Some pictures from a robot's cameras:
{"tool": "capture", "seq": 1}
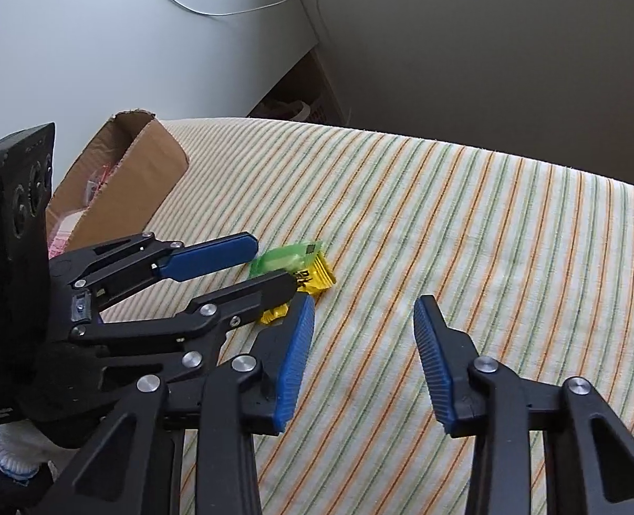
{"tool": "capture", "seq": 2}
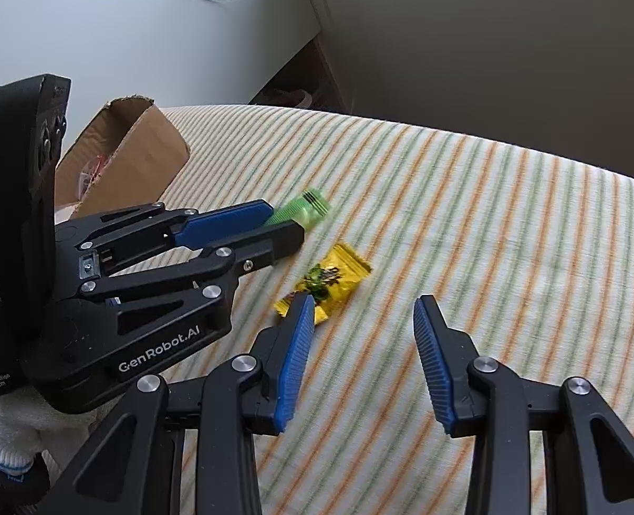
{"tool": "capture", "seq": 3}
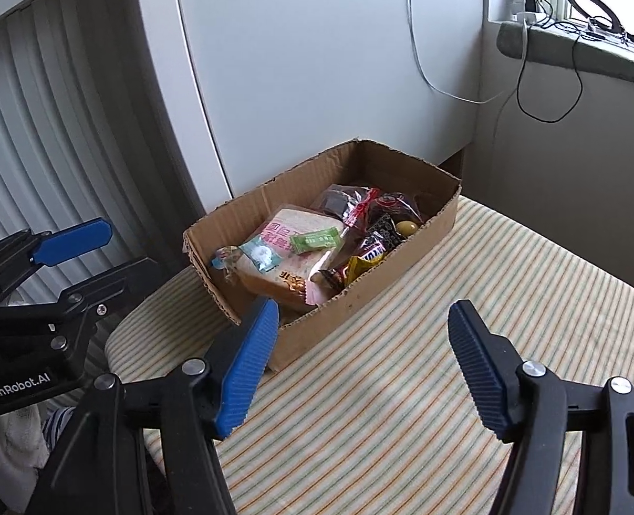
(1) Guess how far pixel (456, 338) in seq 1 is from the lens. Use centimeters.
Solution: Close to 9.1 cm.
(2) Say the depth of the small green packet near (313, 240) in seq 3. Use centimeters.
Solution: Looks like 30.7 cm.
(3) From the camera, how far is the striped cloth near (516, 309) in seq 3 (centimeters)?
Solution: Around 26.1 cm.
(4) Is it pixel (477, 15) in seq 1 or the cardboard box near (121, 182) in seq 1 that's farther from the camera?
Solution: It's pixel (477, 15) in seq 1.
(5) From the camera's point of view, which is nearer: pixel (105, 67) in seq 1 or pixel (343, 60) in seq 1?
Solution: Pixel (105, 67) in seq 1 is closer to the camera.
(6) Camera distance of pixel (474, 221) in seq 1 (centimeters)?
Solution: Somewhere near 15.1 cm.
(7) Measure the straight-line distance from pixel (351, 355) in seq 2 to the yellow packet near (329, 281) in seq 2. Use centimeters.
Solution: It comes to 3.5 cm.
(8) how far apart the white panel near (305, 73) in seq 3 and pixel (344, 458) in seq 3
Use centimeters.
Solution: Estimated: 39.9 cm.
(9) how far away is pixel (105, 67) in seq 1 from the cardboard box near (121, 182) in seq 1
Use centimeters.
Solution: About 24.9 cm.
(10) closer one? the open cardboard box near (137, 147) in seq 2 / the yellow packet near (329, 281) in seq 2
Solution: the yellow packet
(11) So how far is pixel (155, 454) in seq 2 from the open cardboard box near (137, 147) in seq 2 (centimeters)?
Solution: They're about 22.8 cm apart.
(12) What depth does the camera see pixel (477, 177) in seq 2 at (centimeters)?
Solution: I'd estimate 15.1 cm.
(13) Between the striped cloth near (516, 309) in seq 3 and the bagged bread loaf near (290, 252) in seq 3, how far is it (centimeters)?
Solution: My estimate is 22.2 cm.
